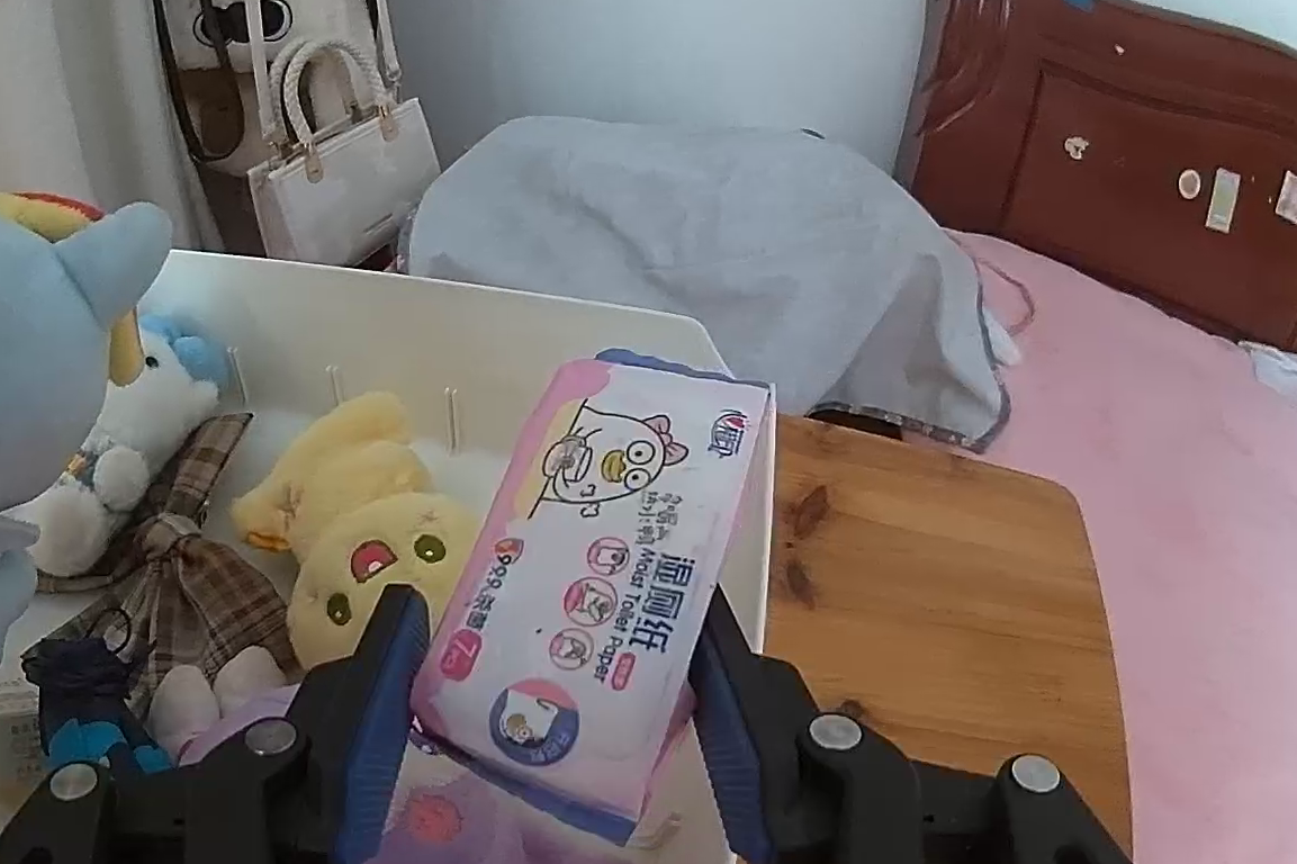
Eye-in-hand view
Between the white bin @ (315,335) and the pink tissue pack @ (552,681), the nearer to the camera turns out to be the pink tissue pack.
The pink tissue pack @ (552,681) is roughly 3.7 cm across.
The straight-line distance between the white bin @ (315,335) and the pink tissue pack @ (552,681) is 21.2 cm.
